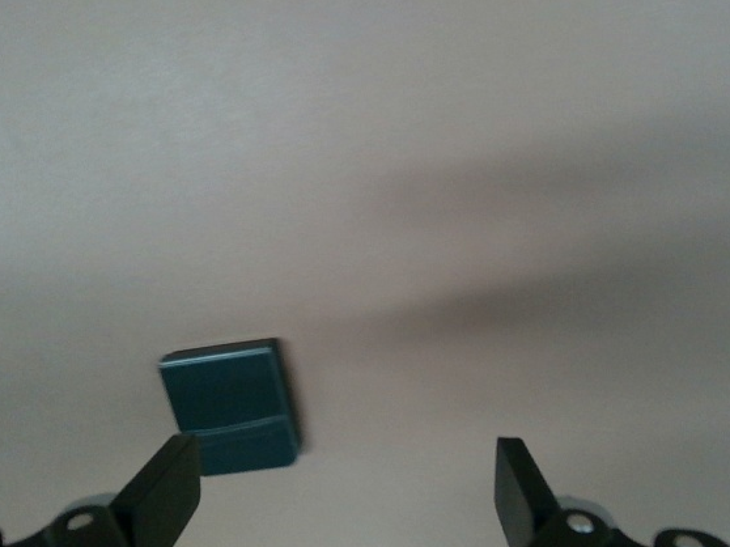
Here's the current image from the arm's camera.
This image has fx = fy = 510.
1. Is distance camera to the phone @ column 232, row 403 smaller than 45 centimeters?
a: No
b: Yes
b: Yes
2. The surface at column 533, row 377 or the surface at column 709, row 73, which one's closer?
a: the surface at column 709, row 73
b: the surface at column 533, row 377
a: the surface at column 709, row 73
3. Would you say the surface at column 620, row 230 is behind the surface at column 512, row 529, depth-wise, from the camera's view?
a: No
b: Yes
b: Yes
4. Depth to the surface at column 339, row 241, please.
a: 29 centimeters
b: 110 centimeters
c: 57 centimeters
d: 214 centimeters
a: 29 centimeters
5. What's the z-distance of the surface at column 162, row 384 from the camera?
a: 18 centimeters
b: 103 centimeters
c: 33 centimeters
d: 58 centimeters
c: 33 centimeters
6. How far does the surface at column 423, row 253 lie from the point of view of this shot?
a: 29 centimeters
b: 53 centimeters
a: 29 centimeters
